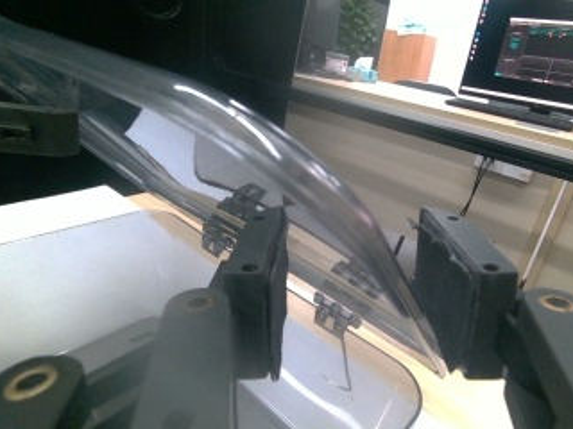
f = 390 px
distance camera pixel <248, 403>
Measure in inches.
about 10.4 in
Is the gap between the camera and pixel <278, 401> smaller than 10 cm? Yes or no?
no
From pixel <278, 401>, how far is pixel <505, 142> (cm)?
about 83.6 cm
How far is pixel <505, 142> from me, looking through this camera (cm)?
about 85.5 cm
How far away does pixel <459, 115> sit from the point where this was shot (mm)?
about 1187 mm
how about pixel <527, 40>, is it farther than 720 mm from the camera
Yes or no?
yes
